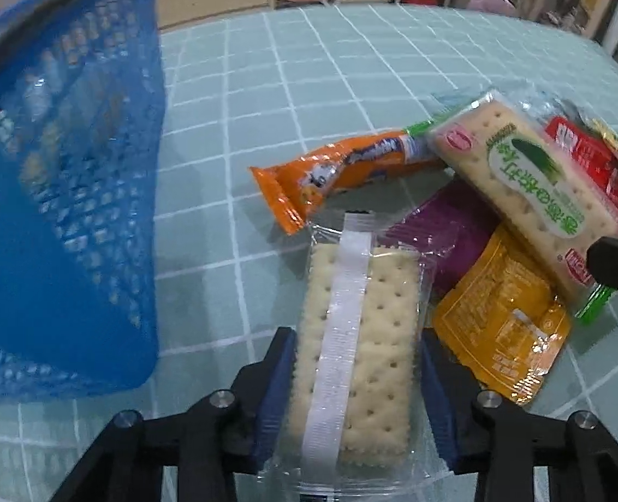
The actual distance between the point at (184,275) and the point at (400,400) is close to 11cm.
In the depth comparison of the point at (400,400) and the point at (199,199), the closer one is the point at (400,400).
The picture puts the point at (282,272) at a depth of 15cm.
